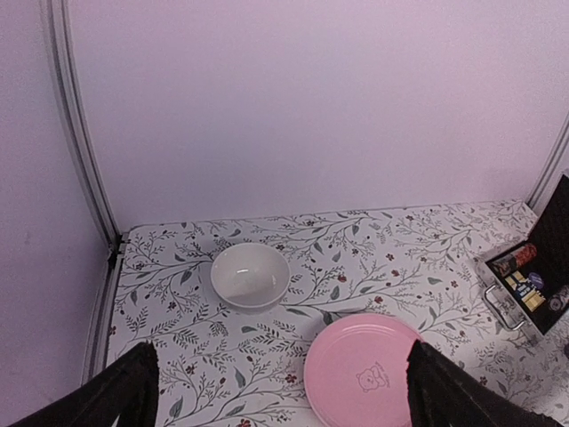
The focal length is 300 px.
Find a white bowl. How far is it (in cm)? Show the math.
Location: (250, 271)
Edge pixels: (211, 277), (289, 277)
Size in the image = 289 - 211 = 78 px
Physical size ≈ 11.4 cm
Distance from the camera = focal length × physical size / size in the image = 300 × 11.4 / 78 = 43.8 cm
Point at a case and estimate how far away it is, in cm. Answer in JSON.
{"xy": [526, 276], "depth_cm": 50.1}
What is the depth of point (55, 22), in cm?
28.4
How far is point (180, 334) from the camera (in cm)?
40.3
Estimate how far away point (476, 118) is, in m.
0.55
